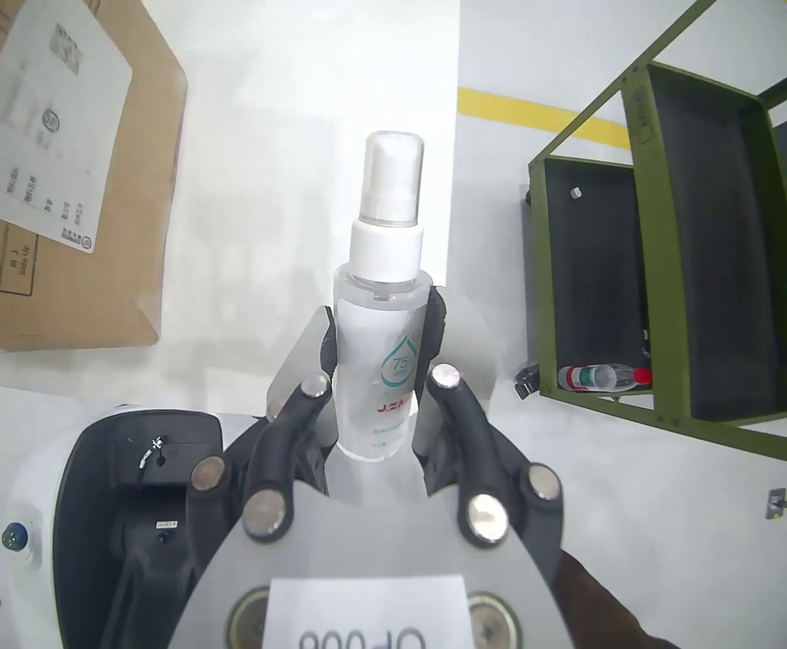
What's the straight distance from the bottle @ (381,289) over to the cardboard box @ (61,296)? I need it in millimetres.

174 millimetres

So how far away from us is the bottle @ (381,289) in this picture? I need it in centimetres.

10.7 centimetres

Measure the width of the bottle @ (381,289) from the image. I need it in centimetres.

3.6 centimetres

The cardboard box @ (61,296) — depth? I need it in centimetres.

14.9 centimetres

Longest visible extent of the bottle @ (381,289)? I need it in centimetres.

13.6 centimetres

